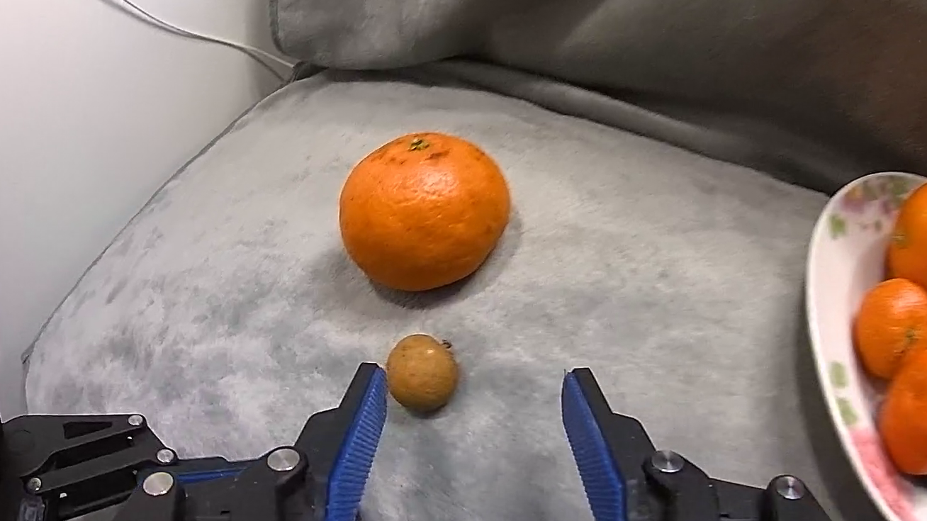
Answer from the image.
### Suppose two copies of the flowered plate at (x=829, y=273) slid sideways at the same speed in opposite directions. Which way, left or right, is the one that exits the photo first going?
Right

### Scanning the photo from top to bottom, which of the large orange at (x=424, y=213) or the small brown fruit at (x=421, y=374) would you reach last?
The small brown fruit

